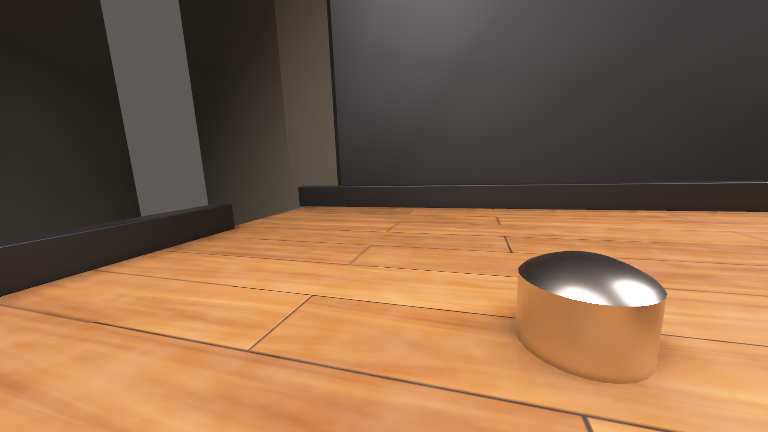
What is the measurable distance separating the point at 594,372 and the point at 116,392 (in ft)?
1.023

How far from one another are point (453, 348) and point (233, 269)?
12.99 inches

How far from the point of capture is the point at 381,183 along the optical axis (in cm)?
103.0

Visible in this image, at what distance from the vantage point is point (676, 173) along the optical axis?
2.573 ft

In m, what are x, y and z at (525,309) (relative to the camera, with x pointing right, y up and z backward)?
(0.107, -0.071, -0.216)

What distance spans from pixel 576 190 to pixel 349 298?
0.741m

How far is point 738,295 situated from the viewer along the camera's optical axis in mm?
288

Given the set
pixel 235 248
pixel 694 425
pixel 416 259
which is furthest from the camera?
pixel 235 248

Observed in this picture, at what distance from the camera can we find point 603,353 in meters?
0.180

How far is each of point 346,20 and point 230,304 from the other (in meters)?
0.997

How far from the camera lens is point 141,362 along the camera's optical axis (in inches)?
8.55

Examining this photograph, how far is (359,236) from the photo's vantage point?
573 millimetres

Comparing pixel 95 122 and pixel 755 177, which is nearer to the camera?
pixel 755 177

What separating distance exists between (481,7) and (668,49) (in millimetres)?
496

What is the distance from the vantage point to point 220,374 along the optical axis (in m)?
0.202

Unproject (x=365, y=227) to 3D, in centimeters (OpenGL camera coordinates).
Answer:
(-4.2, -2.6, -65.2)

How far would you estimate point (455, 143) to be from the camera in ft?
3.062

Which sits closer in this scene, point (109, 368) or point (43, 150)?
point (109, 368)

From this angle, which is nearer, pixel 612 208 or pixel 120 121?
pixel 612 208

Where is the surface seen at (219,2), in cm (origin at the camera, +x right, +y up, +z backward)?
(-84.1, 109.2, -146.5)

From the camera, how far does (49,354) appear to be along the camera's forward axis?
231mm

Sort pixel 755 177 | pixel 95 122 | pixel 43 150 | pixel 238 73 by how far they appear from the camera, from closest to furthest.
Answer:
pixel 755 177 < pixel 238 73 < pixel 43 150 < pixel 95 122

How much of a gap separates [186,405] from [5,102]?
8.117ft
